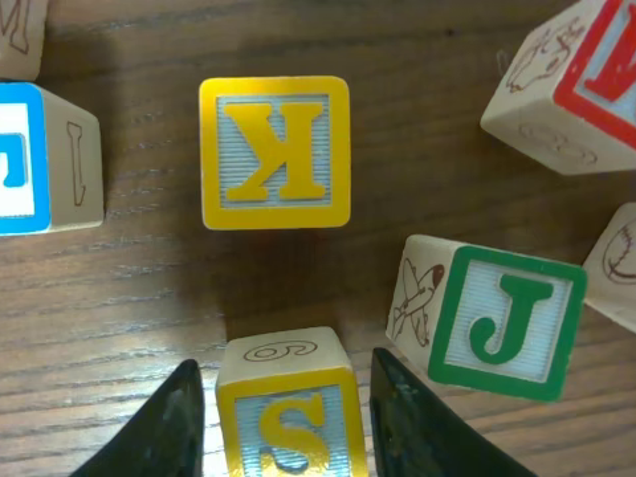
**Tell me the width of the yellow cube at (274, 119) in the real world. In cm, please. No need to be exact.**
3 centimetres

